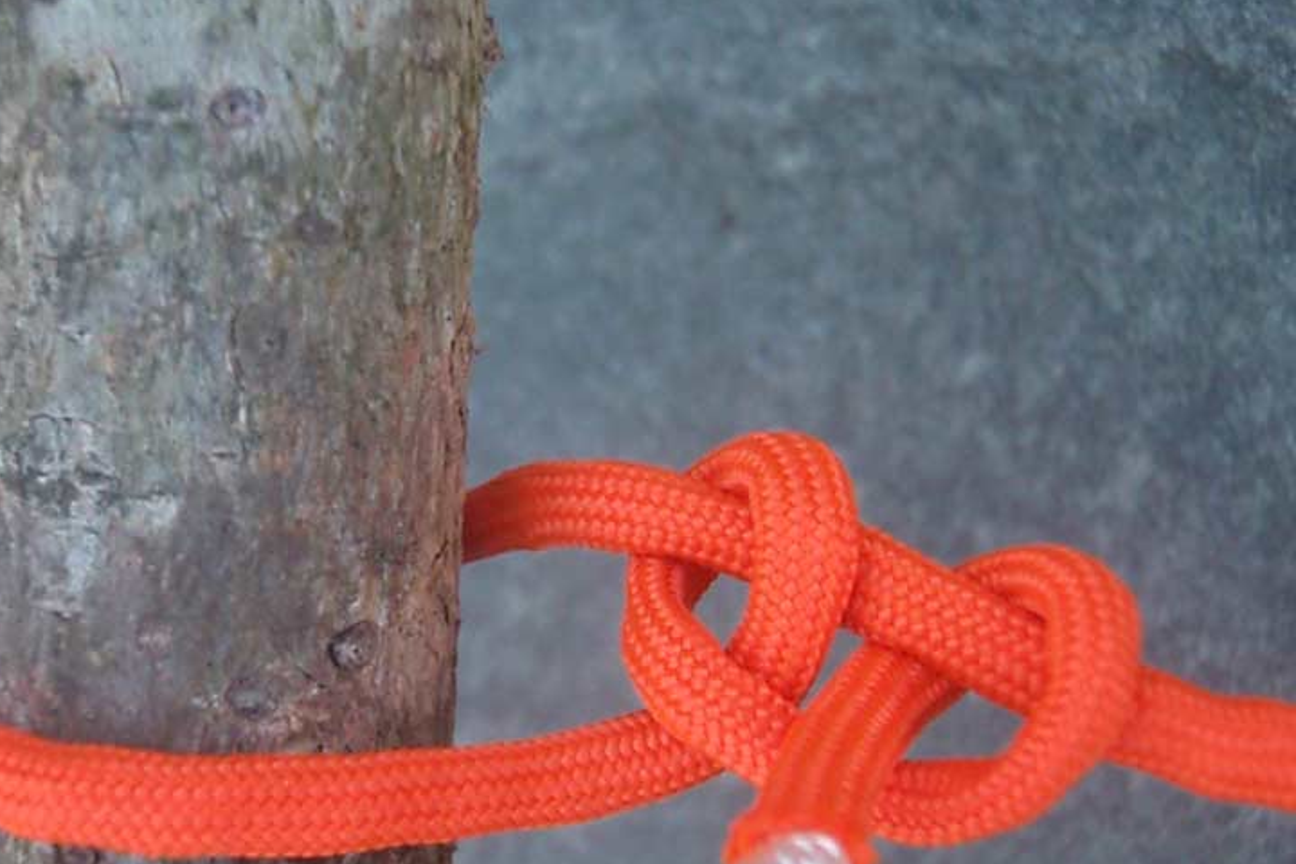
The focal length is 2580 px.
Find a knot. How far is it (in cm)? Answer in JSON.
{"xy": [870, 686], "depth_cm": 12.8}
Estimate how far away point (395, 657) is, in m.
0.126
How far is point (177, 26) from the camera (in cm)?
11.5
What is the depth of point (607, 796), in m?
0.129
